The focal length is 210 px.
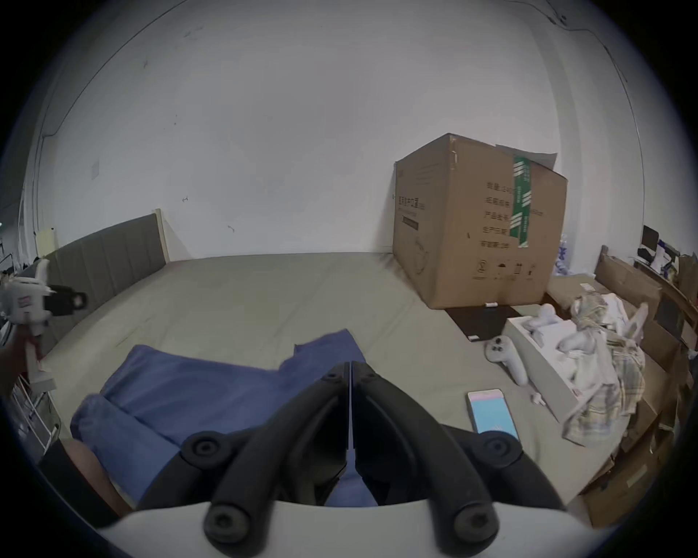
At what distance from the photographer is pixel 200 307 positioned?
561mm

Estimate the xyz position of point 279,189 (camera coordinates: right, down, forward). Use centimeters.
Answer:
(-37.1, -48.1, 99.3)

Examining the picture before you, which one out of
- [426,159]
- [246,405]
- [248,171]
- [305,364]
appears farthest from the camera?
[248,171]

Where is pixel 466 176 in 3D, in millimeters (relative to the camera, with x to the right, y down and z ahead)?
(303, -266, 434)

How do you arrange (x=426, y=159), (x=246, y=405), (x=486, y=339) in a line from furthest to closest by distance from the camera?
(x=426, y=159), (x=486, y=339), (x=246, y=405)

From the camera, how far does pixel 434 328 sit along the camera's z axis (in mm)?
496

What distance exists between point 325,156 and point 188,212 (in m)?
0.91

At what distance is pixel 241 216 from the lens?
1.04 m

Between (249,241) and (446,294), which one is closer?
(446,294)

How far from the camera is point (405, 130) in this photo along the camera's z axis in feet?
2.89

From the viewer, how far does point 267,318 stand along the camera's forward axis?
534 mm

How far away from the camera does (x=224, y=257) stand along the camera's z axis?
109.2 centimetres

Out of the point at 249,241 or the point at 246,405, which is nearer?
the point at 246,405

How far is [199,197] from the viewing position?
38.15 inches

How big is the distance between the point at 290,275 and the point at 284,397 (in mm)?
575

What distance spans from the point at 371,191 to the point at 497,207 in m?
0.69

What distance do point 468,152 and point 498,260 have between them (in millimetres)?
325

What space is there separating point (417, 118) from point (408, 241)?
71.7 cm

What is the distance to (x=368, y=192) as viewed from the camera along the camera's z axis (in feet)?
3.35

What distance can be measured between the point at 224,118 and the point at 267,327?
1191mm

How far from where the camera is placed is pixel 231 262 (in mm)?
992

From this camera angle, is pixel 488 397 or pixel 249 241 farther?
pixel 249 241

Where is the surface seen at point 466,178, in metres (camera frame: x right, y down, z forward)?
(0.305, -0.261, 0.436)
